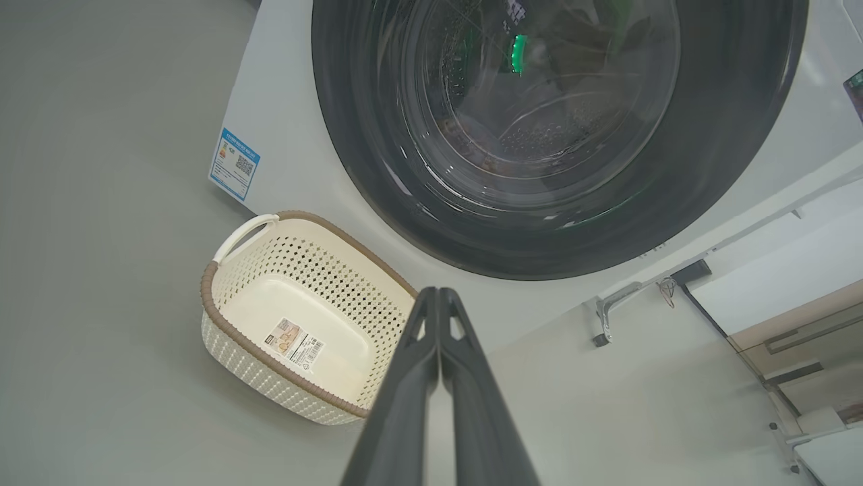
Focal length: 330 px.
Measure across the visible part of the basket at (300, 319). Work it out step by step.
Actual span ≈ 25.0 cm
Endpoints: (255, 389), (353, 239)
Span in the image = sqrt((353 - 255)^2 + (389 - 239)^2) = 179 px
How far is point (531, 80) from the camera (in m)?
0.409
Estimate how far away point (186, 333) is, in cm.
44.0
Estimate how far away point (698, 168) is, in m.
0.350
